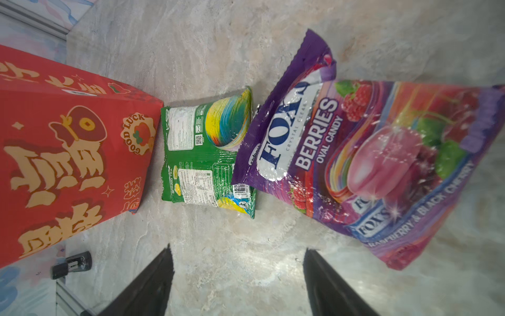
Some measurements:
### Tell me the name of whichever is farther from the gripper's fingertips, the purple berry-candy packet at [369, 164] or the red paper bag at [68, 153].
The red paper bag

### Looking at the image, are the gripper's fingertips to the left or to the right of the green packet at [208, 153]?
Right

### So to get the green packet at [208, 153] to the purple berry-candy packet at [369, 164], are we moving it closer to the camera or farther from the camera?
Closer

